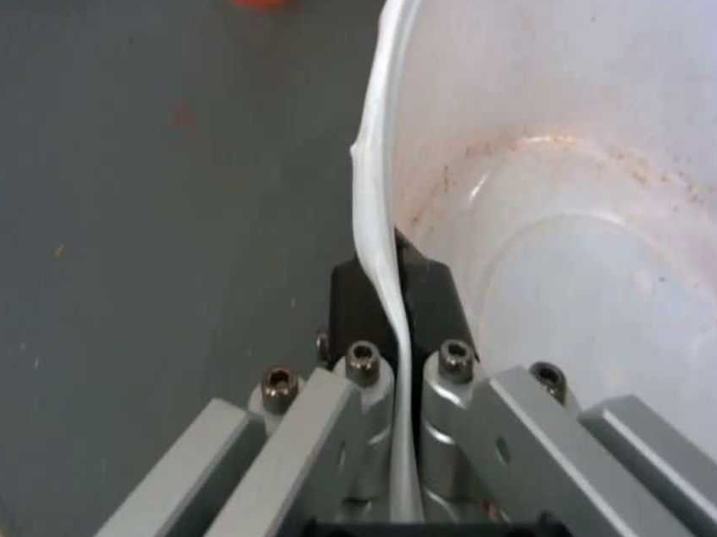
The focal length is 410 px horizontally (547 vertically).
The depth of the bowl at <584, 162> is 7.4 in.
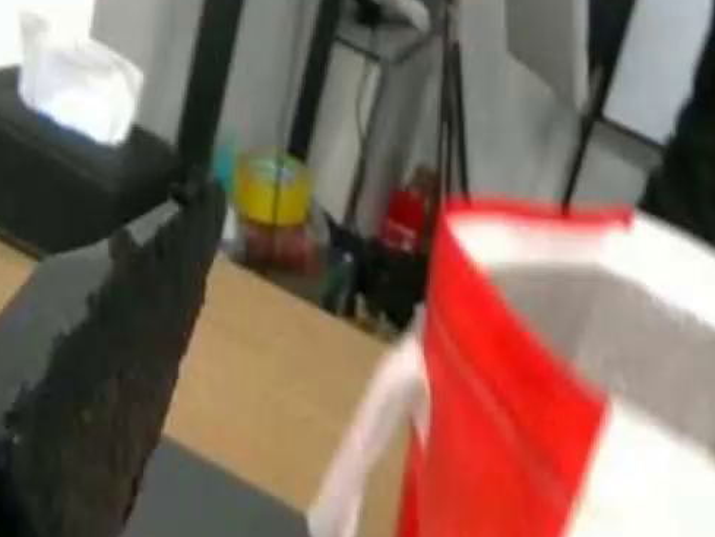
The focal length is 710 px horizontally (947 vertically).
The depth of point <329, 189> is 77.7 in.
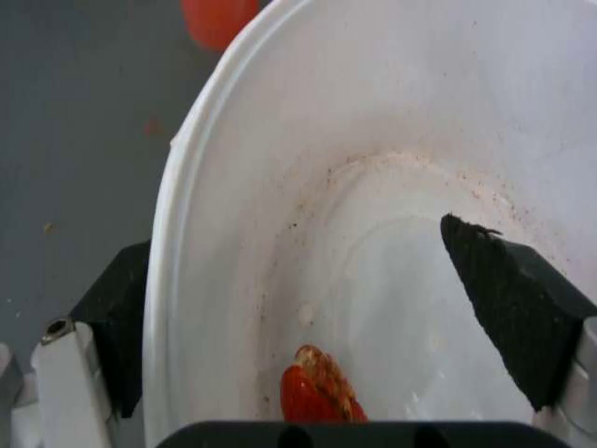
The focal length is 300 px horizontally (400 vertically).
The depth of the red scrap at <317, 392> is 4.6 in.
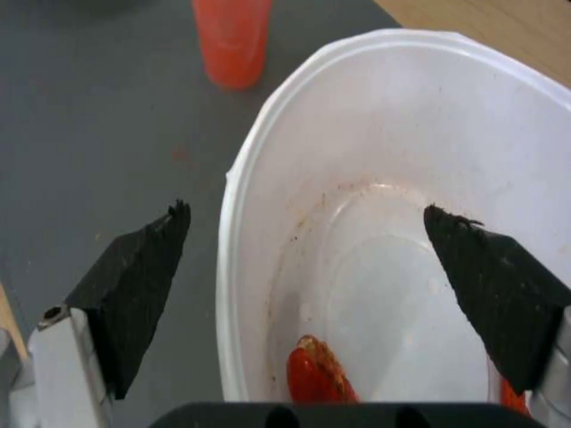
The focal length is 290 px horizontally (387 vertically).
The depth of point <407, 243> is 8.7 in.
